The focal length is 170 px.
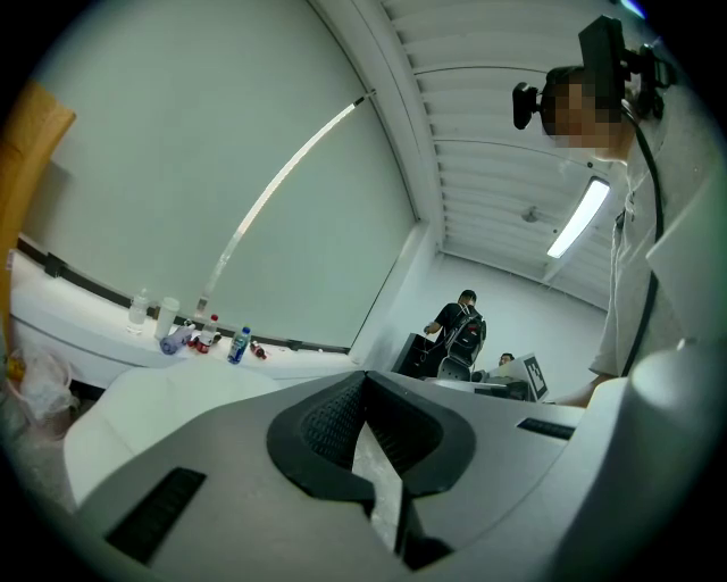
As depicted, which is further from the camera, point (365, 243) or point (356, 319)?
point (356, 319)

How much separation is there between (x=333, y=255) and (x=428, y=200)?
5.664 ft

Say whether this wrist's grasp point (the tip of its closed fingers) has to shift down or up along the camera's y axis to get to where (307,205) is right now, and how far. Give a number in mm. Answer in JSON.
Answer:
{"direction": "up", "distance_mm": 645}

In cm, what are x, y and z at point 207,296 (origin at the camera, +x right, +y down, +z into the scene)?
(-91.4, 5.4, 78.9)

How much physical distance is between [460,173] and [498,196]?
0.605m

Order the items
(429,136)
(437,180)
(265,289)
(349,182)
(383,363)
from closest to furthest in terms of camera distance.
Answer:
1. (265,289)
2. (349,182)
3. (429,136)
4. (437,180)
5. (383,363)

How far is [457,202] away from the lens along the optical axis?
7.744ft

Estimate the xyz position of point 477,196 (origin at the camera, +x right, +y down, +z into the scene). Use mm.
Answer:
(1617, -1299, 2018)

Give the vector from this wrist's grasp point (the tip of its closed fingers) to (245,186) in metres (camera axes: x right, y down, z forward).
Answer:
(-0.679, -0.620, 0.665)

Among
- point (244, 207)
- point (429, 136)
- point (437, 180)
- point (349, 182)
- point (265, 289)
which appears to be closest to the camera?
point (244, 207)

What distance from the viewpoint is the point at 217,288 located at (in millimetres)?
830

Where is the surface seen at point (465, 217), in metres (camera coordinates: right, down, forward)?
(1.703, -1.172, 2.542)

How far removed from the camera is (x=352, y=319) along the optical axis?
2.139 meters

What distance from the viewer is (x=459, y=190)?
211.8cm

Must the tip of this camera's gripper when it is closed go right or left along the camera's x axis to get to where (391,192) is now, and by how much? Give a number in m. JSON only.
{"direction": "right", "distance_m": 0.315}

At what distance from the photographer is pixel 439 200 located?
2.399 meters

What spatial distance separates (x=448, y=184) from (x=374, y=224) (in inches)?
55.12

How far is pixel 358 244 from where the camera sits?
5.745 feet

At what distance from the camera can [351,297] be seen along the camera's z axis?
196.3 cm

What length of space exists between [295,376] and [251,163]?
4.980 ft

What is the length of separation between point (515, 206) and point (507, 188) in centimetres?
32.5

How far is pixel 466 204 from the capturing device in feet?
7.476

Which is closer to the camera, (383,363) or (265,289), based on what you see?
(265,289)

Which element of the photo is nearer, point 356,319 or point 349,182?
point 349,182

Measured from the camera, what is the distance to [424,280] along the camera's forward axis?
3302 millimetres

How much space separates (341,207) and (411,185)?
132.6 centimetres

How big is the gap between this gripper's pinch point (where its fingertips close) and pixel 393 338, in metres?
2.966
